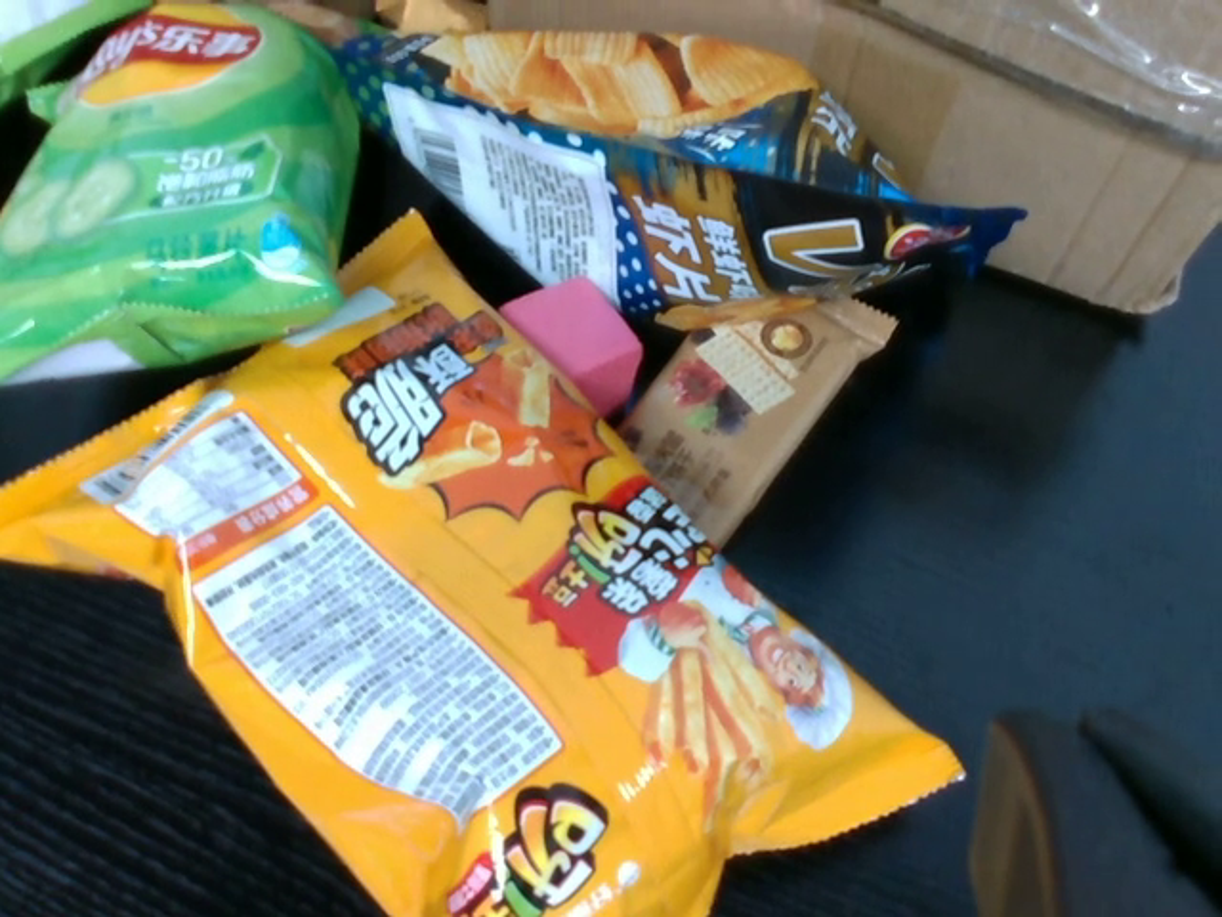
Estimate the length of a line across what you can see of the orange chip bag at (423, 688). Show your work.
True span ~ 13.3 cm
Edges: (300, 811), (644, 468)
Apparent span = sqrt((644 - 300)**2 + (811 - 468)**2) = 486 px
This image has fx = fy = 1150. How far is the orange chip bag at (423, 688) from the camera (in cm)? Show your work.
Depth = focal length * true span / apparent span = 1150 * 13.3 / 486 = 31.5 cm
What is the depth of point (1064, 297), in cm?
44.9
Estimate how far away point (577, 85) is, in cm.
37.7
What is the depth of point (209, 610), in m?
0.294
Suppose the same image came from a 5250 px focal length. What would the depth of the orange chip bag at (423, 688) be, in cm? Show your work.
Depth = focal length * true span / apparent span = 5250 * 13.3 / 486 = 143.7 cm
